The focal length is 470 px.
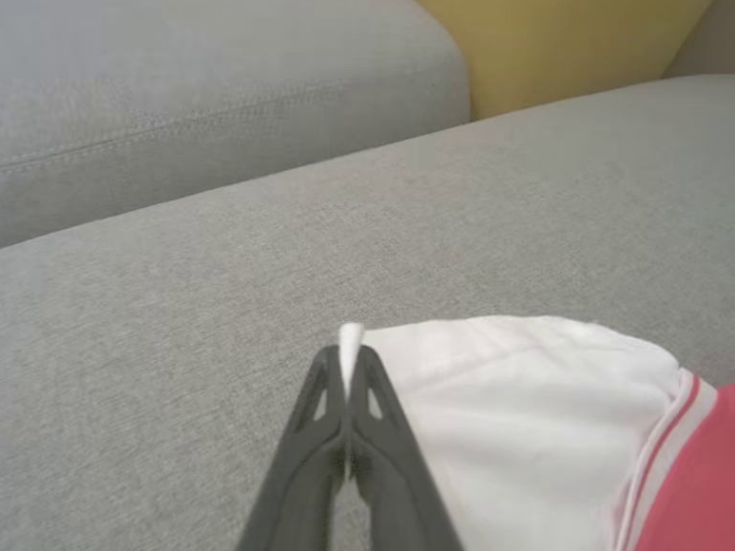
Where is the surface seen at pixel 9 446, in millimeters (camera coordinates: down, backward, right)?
(64, -160, -135)

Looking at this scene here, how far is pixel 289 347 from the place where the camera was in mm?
203

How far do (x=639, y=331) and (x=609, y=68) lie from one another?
1.571 feet

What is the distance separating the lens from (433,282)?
23.9 centimetres

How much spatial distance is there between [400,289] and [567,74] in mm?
452

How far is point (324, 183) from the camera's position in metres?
0.302

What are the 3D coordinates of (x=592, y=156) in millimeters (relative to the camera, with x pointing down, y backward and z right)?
(-84, -346, 160)

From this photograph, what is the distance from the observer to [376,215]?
0.907 ft

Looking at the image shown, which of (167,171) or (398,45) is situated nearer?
(167,171)

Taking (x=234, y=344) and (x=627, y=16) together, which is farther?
(x=627, y=16)

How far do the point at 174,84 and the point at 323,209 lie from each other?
0.200 meters

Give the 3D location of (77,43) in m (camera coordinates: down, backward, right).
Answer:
(-0.187, -0.373, -0.233)

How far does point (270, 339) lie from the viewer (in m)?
0.205

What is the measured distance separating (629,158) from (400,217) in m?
0.193

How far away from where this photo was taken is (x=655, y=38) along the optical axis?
59.9cm

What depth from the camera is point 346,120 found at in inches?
17.80

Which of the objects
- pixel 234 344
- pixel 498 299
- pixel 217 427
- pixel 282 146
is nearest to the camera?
pixel 217 427

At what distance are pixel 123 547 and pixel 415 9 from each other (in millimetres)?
580

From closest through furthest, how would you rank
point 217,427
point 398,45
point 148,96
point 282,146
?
1. point 217,427
2. point 148,96
3. point 282,146
4. point 398,45

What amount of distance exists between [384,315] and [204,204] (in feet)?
0.459

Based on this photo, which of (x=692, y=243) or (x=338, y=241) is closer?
(x=338, y=241)

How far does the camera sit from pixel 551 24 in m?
0.517

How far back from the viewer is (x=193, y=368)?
19.1cm
